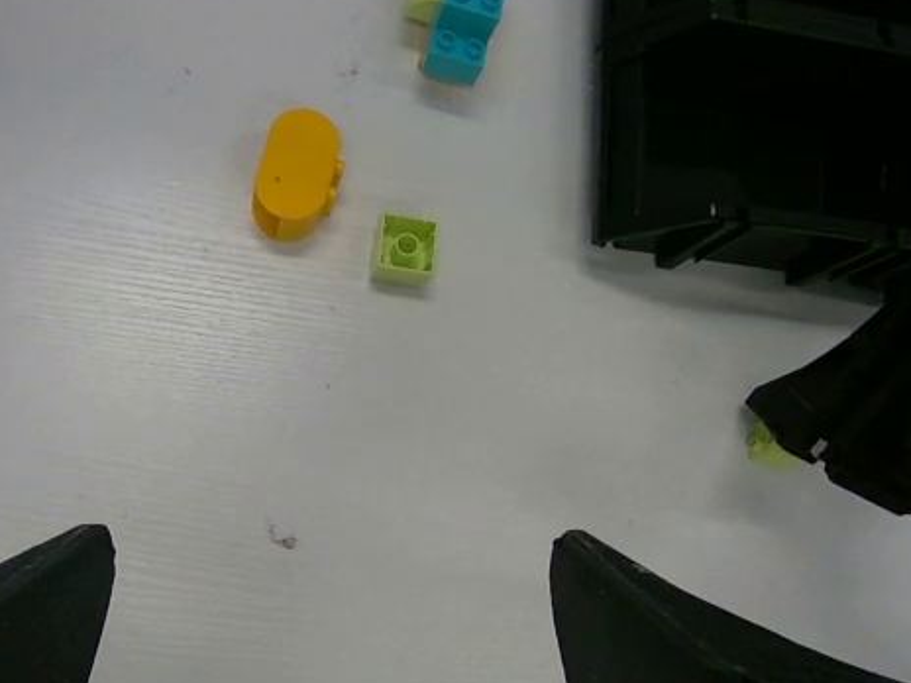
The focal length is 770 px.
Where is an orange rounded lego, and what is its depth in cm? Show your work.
Pixel: (303, 167)
Opposite edges: (279, 240), (319, 112)
Size in pixels = sqrt((319 - 279)^2 + (240 - 112)^2) = 134 px
Actual size: about 6.8 cm
Depth = focal length * actual size / size in pixels = 770 * 6.8 / 134 = 39.1 cm
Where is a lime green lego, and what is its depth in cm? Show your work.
Pixel: (403, 238)
Opposite edges: (400, 285), (410, 219)
Size in pixels = sqrt((410 - 400)^2 + (285 - 219)^2) = 67 px
Actual size: about 3.6 cm
Depth = focal length * actual size / size in pixels = 770 * 3.6 / 67 = 41.4 cm
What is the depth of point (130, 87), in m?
0.419
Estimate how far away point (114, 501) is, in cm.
39.5
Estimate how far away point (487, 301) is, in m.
0.439
